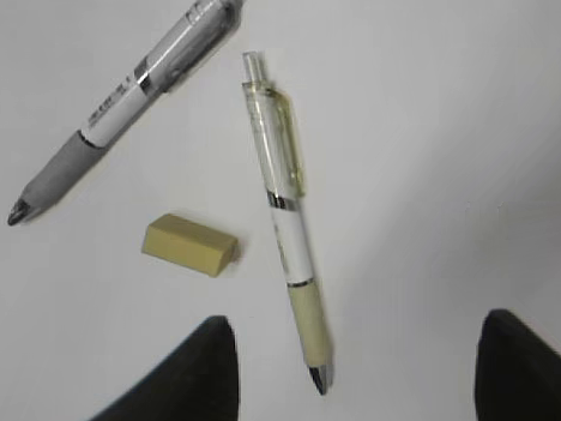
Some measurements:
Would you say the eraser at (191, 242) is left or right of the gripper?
left
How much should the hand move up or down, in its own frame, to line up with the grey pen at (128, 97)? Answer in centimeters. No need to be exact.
up by 3 cm
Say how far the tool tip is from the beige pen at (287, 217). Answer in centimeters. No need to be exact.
roughly 13 cm
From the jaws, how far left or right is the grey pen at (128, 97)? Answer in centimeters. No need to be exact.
left by 9 cm
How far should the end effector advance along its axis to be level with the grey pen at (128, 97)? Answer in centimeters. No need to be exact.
roughly 13 cm
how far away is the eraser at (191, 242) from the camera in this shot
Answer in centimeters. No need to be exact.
roughly 23 cm
